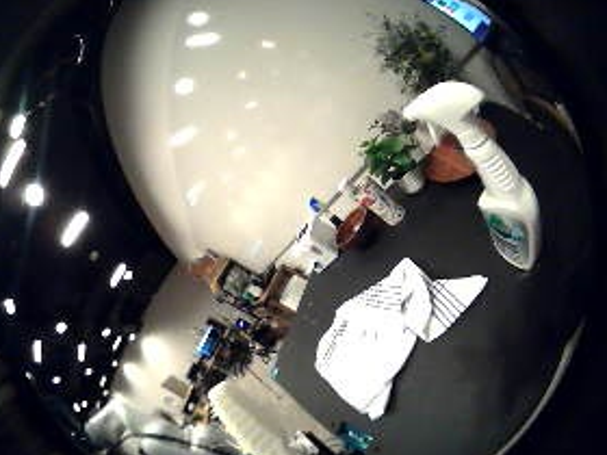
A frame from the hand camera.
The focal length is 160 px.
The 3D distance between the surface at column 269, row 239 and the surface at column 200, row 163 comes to 0.89 m.
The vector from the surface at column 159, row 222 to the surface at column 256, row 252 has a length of 3.21 m.
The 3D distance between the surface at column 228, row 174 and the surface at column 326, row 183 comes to 0.71 m.
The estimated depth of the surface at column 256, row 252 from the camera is 1.85 m.
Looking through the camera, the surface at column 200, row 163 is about 1.12 m away.
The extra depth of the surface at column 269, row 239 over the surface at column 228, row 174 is 0.43 m.
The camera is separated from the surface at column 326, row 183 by 0.89 m.
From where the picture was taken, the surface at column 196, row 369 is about 3.43 m away.
